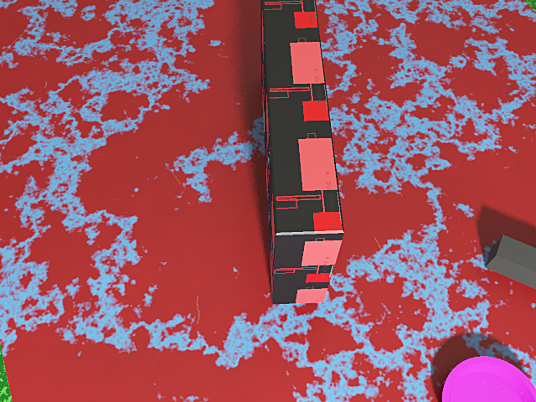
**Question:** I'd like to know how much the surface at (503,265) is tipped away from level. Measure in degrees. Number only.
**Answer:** 90

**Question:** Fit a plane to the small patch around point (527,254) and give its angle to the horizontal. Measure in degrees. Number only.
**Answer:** 0

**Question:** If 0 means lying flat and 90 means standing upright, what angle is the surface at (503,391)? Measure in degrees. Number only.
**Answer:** 0

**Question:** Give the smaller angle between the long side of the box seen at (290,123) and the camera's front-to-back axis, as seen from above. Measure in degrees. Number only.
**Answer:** 3

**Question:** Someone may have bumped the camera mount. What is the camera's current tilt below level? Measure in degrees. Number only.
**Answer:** 61

